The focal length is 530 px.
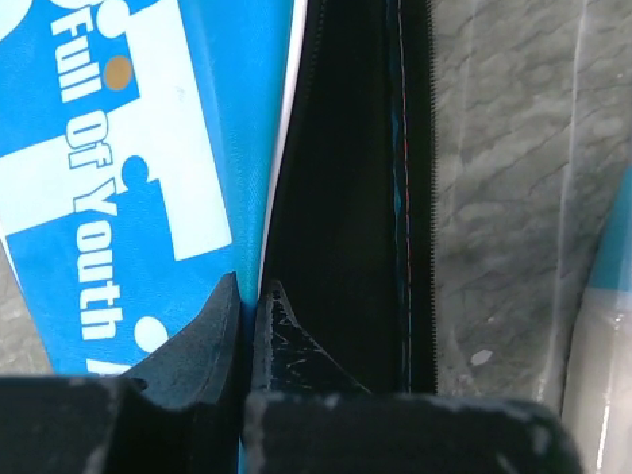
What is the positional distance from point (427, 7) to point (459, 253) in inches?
3.71

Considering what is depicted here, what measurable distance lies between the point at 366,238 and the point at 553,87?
0.09m

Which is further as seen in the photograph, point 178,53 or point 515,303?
point 515,303

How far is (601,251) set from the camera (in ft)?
0.65

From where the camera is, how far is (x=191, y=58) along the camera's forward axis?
6.53 inches

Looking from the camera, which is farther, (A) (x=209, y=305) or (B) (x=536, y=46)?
(B) (x=536, y=46)

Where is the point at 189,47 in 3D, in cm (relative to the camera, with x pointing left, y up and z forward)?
(4.1, 6.1, 16.6)

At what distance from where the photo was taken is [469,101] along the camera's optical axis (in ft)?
0.67

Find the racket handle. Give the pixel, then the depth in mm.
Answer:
[616, 358], 188 mm

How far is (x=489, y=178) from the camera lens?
205mm

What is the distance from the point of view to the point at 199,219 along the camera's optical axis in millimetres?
165

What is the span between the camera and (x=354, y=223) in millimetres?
202

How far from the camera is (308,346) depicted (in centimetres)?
9.6

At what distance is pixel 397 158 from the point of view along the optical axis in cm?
20.4

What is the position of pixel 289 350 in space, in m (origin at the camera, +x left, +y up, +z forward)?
(0.005, -0.020, 0.093)

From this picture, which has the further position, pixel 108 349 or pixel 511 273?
pixel 511 273

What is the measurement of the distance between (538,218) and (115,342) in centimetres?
16.3

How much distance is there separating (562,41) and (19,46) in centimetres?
20.5
